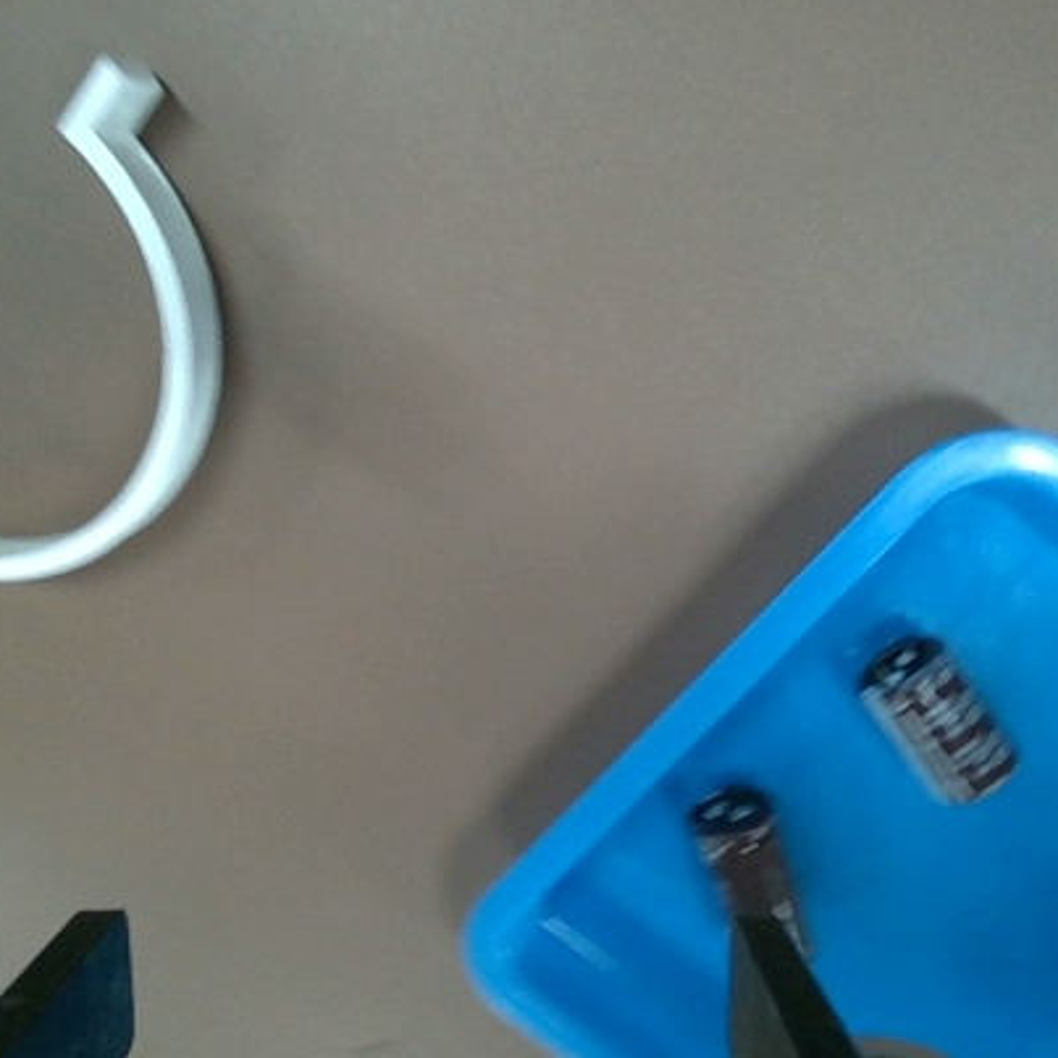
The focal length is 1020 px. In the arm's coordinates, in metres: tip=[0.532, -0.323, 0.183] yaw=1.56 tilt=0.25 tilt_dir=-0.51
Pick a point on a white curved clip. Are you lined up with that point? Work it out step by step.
White curved clip: pixel (192, 360)
Spot straight below the gripper: (532, 599)
Gap right in the picture ~ -0.101 m
Gap up in the picture ~ 0.081 m
Picture right, in the arm's axes = (cos(yaw), sin(yaw)) = (cos(1.56), sin(1.56)) = (0.011, 1.000)
Picture up, in the arm's axes = (-sin(yaw), cos(yaw)) = (-1.000, 0.011)
Move = gap right * picture right + gap up * picture up = -0.101 * (0.011, 1.000) + 0.081 * (-1.000, 0.011) = (-0.082, -0.100) m
Goal = tip + move = (0.532, -0.323) + (-0.082, -0.100) = (0.450, -0.423) m
Length of the move = sqrt((-0.082)**2 + (-0.100)**2) = 0.129 m
Lined up (within 0.02 m)? 0.129 >= 0.02, so no
